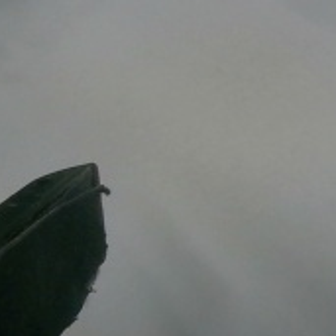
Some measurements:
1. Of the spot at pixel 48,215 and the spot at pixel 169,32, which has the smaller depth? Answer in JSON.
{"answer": "spot at pixel 48,215"}
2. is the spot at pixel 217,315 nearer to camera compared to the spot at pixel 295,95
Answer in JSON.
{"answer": true}
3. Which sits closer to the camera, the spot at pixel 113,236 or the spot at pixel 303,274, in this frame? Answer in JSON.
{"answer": "spot at pixel 303,274"}
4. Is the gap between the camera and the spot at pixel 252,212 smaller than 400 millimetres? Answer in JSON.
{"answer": true}
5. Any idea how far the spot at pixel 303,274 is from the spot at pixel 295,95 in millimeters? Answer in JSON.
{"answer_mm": 103}
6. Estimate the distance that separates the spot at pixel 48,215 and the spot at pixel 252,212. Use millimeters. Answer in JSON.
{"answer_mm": 114}
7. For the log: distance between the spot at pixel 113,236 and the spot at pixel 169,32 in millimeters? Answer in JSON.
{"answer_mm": 147}
